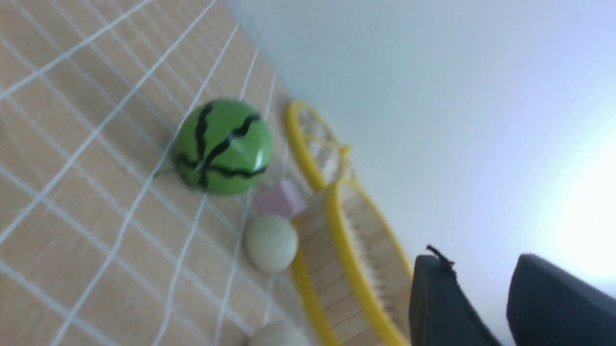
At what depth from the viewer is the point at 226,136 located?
0.334 metres

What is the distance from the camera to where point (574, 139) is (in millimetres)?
792

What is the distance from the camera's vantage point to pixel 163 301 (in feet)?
0.907

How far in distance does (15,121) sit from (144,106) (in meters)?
0.129

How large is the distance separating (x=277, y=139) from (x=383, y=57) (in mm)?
247

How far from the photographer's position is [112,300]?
0.243 metres

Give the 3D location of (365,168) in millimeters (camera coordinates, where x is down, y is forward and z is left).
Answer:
(-19, 829, -104)

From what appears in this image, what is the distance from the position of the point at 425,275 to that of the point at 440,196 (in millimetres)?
794

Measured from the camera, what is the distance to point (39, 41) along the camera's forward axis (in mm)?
296

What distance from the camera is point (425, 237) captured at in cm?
91.0

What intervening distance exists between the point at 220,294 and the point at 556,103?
691 mm

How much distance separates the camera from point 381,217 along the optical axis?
2.019ft

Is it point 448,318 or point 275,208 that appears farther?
point 275,208

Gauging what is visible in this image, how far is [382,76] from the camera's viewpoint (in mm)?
746

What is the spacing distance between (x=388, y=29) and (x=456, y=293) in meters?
0.674

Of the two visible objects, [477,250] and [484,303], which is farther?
[484,303]

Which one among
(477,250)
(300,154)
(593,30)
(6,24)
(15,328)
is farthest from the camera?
(477,250)

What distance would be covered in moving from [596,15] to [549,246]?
1.533 feet

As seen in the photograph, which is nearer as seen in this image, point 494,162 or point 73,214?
point 73,214

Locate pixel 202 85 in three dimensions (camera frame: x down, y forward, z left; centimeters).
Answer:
(-10.6, 49.2, 12.2)

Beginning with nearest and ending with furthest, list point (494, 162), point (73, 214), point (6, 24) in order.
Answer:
point (73, 214) < point (6, 24) < point (494, 162)

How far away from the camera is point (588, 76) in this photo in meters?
0.733

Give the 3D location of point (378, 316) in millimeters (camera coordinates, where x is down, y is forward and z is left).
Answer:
(132, 416, -65)
